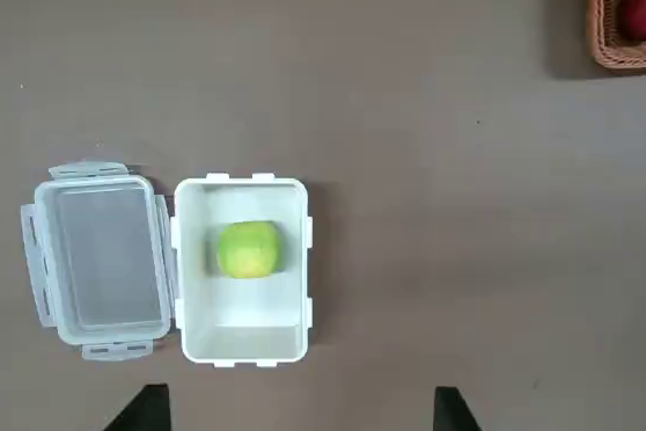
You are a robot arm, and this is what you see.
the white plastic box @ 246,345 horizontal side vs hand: left
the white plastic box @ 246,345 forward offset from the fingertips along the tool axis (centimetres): 40.6
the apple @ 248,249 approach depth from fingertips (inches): 14.4
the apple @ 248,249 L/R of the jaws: left
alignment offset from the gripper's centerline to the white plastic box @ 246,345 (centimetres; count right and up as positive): [-10.5, -12.8]
